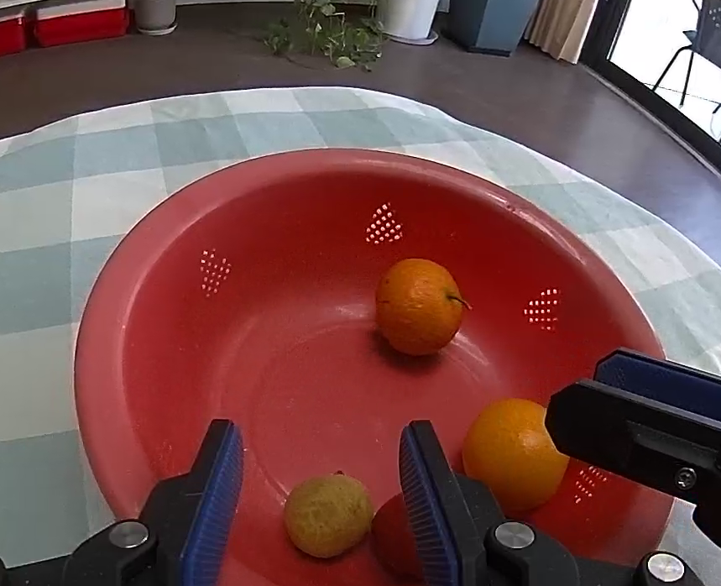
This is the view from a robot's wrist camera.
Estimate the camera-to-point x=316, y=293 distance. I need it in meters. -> 0.22 meters
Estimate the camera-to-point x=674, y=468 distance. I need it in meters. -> 0.09 meters
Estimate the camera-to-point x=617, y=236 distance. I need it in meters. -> 0.32 meters
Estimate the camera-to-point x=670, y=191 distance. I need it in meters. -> 1.56 meters
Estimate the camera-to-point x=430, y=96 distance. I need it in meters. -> 1.61 meters
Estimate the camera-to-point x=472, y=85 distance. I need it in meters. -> 1.76 meters
